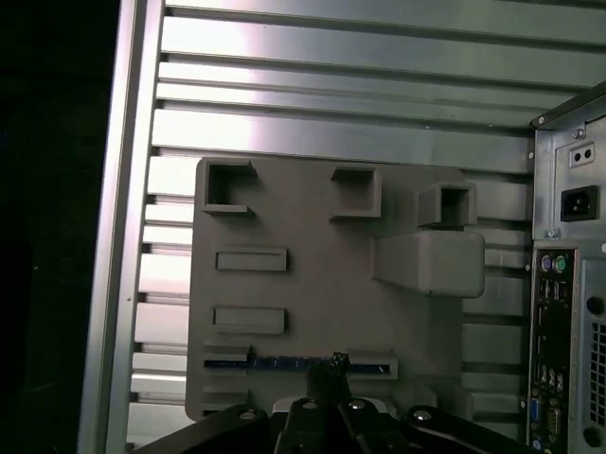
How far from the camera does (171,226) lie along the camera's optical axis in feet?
0.99

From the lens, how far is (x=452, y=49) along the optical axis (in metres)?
0.31

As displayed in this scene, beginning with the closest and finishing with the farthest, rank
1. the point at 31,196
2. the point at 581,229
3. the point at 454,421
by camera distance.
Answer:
the point at 454,421 → the point at 581,229 → the point at 31,196

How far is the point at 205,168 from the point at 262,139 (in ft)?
0.21

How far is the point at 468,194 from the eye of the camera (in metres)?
0.27

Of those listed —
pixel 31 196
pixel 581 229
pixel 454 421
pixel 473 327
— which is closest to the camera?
pixel 454 421

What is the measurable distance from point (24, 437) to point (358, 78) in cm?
134.0

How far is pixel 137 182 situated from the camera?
0.30 metres

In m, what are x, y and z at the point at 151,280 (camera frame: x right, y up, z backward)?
(-0.122, -0.040, -0.299)

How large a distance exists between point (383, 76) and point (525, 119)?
0.413ft

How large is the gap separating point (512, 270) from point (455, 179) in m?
0.09

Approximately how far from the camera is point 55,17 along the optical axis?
109.4 cm

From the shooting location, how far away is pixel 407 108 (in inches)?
12.24

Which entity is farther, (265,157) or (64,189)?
(64,189)

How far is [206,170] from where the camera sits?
0.26 meters

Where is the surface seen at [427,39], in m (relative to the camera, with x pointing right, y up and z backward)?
(0.105, 0.162, -0.313)

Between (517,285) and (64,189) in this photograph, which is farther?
(64,189)

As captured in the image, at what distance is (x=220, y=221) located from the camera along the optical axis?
0.30 m

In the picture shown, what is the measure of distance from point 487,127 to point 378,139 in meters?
0.10

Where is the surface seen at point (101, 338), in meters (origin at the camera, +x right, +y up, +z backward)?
(-0.160, -0.085, -0.296)

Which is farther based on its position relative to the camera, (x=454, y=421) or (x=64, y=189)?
(x=64, y=189)

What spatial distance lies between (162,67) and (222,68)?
0.05 meters

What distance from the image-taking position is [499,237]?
309 millimetres
